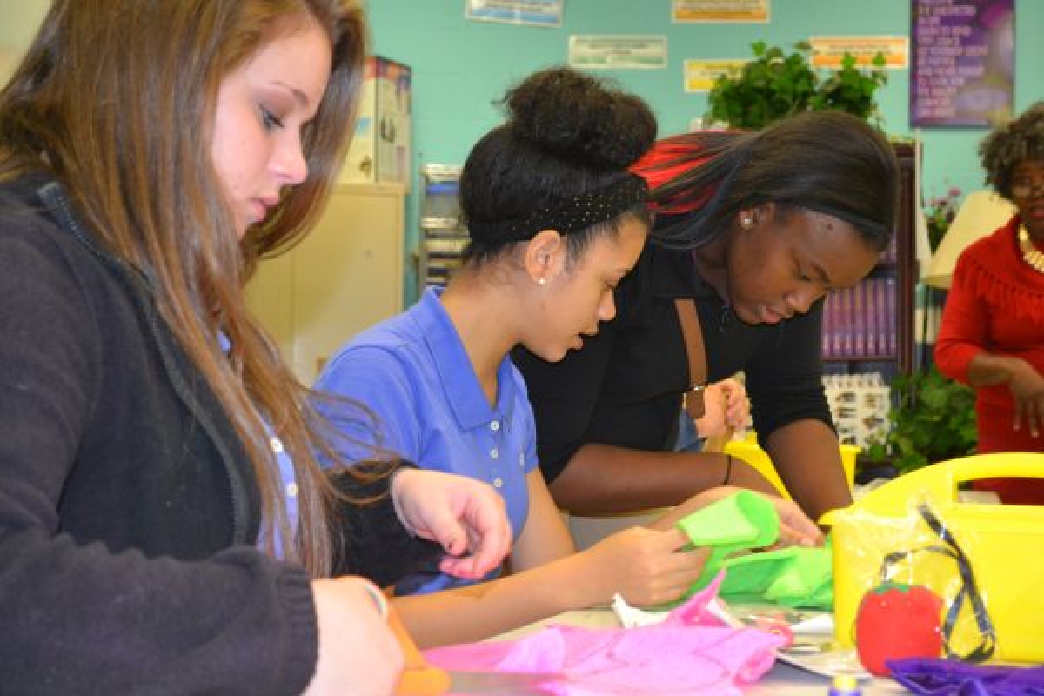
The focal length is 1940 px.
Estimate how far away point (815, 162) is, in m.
2.363
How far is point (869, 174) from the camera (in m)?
2.363
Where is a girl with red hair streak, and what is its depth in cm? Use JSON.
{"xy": [742, 303], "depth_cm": 245.5}
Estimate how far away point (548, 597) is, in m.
1.932
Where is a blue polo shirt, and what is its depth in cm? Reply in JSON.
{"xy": [434, 409], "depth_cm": 206.8}
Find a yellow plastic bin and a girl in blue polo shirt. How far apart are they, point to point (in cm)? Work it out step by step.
Yellow plastic bin: at (768, 467), depth: about 280.6 cm
Girl in blue polo shirt: at (474, 381), depth: about 211.1 cm
Offset across the image: about 42.9 cm
Depth offset = 280.6 - 211.1 = 69.5 cm
Distance = sqrt(offset across the image^2 + depth offset^2) = sqrt(42.9^2 + 69.5^2) = 81.7 cm
